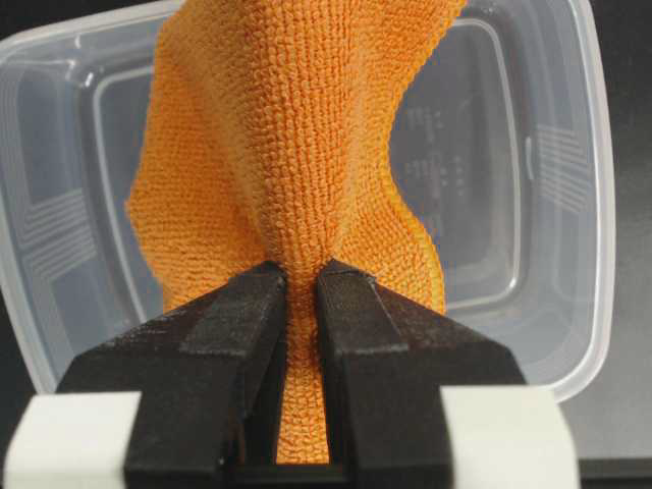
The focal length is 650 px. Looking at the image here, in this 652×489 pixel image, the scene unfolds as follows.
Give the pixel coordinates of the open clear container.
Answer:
(530,153)

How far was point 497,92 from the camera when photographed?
0.259 m

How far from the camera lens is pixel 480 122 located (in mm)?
263

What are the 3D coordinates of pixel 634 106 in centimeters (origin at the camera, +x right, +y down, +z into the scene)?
(12.8, -5.4, 25.9)

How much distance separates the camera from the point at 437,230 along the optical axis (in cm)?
27.4

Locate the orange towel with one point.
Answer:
(286, 153)

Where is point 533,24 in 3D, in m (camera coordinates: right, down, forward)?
(0.083, -0.082, 0.246)

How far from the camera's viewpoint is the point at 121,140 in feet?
0.876

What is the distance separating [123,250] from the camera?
0.278 m

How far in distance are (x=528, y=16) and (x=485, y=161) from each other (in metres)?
0.058

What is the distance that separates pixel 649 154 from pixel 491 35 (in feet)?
0.266

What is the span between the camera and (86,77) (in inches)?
10.22

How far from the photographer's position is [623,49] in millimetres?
254

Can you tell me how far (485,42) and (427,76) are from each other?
0.026 meters

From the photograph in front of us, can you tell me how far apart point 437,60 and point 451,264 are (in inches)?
3.34

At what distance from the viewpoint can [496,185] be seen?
0.878 feet
